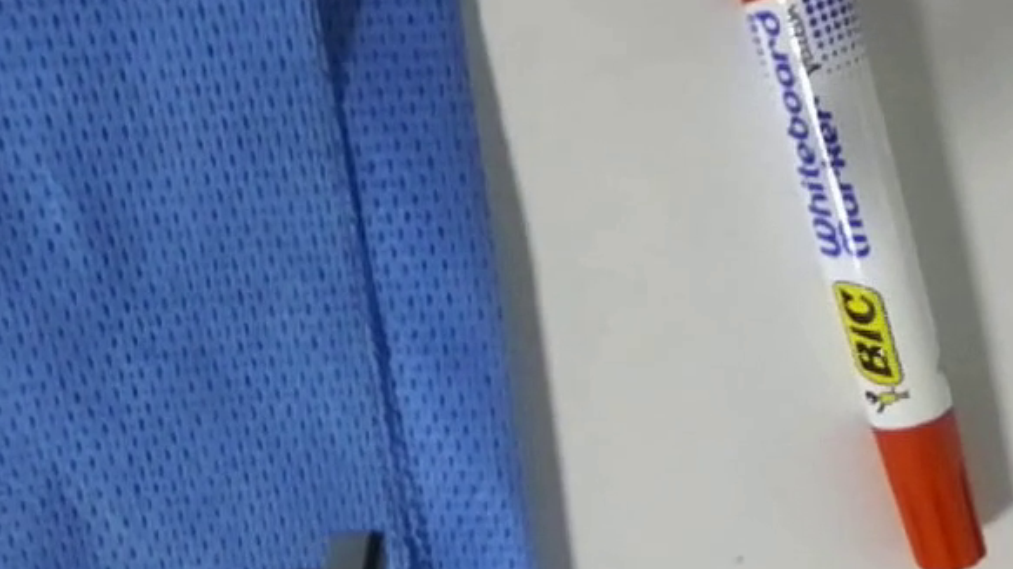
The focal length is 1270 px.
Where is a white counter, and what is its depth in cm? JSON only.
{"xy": [653, 326], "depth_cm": 27.4}
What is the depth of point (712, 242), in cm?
27.1
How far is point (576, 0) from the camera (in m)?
0.26
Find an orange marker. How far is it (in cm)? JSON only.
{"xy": [857, 225], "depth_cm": 25.4}
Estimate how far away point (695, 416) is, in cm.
28.0
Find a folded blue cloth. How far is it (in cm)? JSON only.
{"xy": [89, 310], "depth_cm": 25.5}
